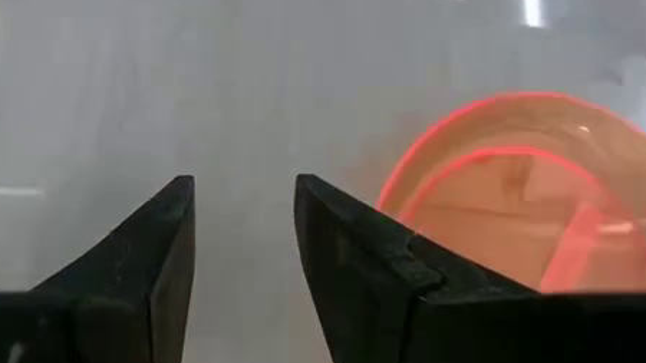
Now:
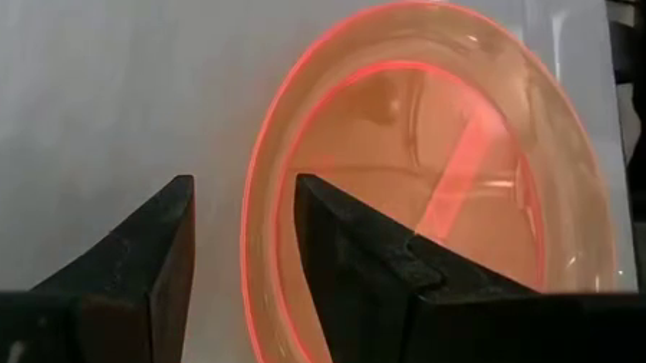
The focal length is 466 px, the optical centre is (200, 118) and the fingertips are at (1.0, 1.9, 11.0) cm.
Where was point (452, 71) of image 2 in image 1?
[567, 158]
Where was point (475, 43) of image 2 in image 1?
[588, 134]
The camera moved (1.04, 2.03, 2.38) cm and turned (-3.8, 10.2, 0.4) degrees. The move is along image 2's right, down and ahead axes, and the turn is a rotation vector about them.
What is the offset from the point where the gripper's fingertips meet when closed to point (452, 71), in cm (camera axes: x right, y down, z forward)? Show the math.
Same point in image 1: (567, 158)
Lens distortion: small
Corrected for the turn = (567, 158) rotated by (3.8, -10.2, -0.4) degrees = (447, 122)
Parallax in y = 122 - 71 = 51 px
Pixels from centre = 122 - 118 = 4 px
Depth = (focal length · move down - pixels from centre · move ahead) / parallax = (466 · 2.03 - 4 · 2.38) / 51 = (945.98 - 9.52) / 51 = 936.46 / 51 = 18.4 cm
Right of the camera = (x - centre x) · depth / focal length = (452 - 200) · 18.4 / 466 = 10.0 cm
Down from the camera = (y - centre y) · depth / focal length = (71 - 118) · 18.4 / 466 = -1.9 cm
From the fingertips = (right, down, depth) - fingertips = (10.0, -1.9, 18.4) - (1.0, 1.9, 11.0) = (9.0, -3.8, 7.4) cm
Would the fingertips close on that exact spot? no
